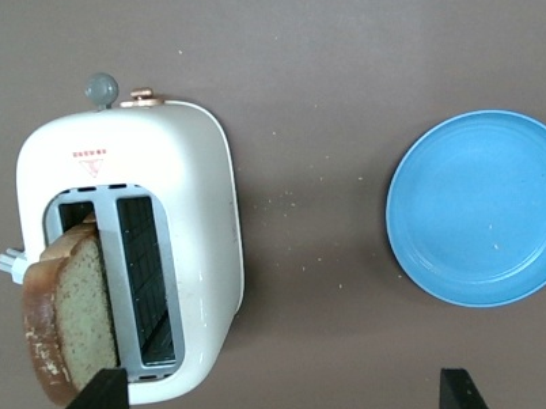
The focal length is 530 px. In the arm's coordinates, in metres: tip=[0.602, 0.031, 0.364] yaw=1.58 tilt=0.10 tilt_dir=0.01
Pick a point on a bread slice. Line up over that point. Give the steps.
Bread slice: at (65, 302)
Where the gripper would land: (309, 172)
Gap right in the picture ≈ -0.149 m
Gap up in the picture ≈ -0.043 m
Picture right, in the arm's axes = (cos(yaw), sin(yaw)) = (cos(1.58), sin(1.58)) = (-0.009, 1.000)
Picture up, in the arm's axes = (-sin(yaw), cos(yaw)) = (-1.000, -0.009)
Move = gap right * picture right + gap up * picture up = -0.149 * (-0.009, 1.000) + (-0.043) * (-1.000, -0.009) = (0.044, -0.149) m
Target = tip + move = (0.602, 0.031) + (0.044, -0.149) = (0.646, -0.118) m
Length of the move = sqrt(0.044^2 + (-0.149)^2) = 0.155 m
Already lined up (within 0.02 m)? 0.155 >= 0.02, so no
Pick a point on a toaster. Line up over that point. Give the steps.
Toaster: at (144, 166)
Where the gripper would land: (309, 172)
Gap right in the picture ≈ -0.111 m
Gap up in the picture ≈ 0.034 m
Picture right, in the arm's axes = (cos(yaw), sin(yaw)) = (cos(1.58), sin(1.58)) = (-0.009, 1.000)
Picture up, in the arm's axes = (-sin(yaw), cos(yaw)) = (-1.000, -0.009)
Move = gap right * picture right + gap up * picture up = -0.111 * (-0.009, 1.000) + 0.034 * (-1.000, -0.009) = (-0.033, -0.111) m
Target = tip + move = (0.602, 0.031) + (-0.033, -0.111) = (0.569, -0.080) m
Length of the move = sqrt((-0.033)^2 + (-0.111)^2) = 0.116 m
Already lined up (within 0.02 m)? 0.116 >= 0.02, so no
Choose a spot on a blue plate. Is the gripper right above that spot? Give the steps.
Blue plate: at (488, 194)
Where the gripper would land: (309, 172)
Gap right in the picture ≈ 0.180 m
Gap up in the picture ≈ -0.026 m
Picture right, in the arm's axes = (cos(yaw), sin(yaw)) = (cos(1.58), sin(1.58)) = (-0.009, 1.000)
Picture up, in the arm's axes = (-sin(yaw), cos(yaw)) = (-1.000, -0.009)
Move = gap right * picture right + gap up * picture up = 0.180 * (-0.009, 1.000) + (-0.026) * (-1.000, -0.009) = (0.024, 0.180) m
Target = tip + move = (0.602, 0.031) + (0.024, 0.180) = (0.626, 0.211) m
Length of the move = sqrt(0.024^2 + 0.180^2) = 0.182 m
Lined up (within 0.02 m)? 0.182 >= 0.02, so no
